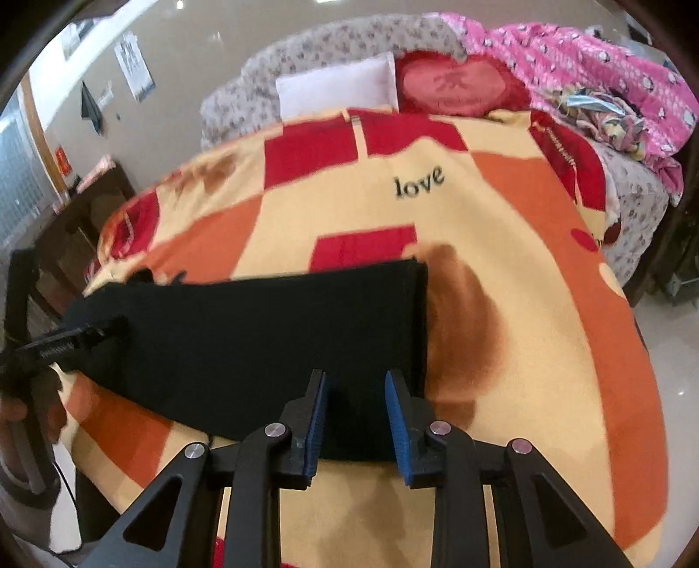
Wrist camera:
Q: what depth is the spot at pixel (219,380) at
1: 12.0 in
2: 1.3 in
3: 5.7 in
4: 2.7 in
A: 3: 5.7 in
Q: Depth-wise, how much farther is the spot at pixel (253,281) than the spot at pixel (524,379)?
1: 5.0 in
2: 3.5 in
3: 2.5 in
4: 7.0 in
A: 3: 2.5 in
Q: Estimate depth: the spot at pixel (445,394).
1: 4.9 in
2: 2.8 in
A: 1: 4.9 in
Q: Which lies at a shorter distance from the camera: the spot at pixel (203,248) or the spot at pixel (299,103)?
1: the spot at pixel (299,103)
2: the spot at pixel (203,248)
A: 2: the spot at pixel (203,248)
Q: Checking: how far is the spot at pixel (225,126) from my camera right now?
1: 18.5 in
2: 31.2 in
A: 2: 31.2 in
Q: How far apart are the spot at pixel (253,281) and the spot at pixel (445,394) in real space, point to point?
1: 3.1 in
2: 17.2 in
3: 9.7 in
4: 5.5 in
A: 4: 5.5 in
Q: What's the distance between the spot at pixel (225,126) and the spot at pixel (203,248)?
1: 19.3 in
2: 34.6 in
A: 2: 34.6 in
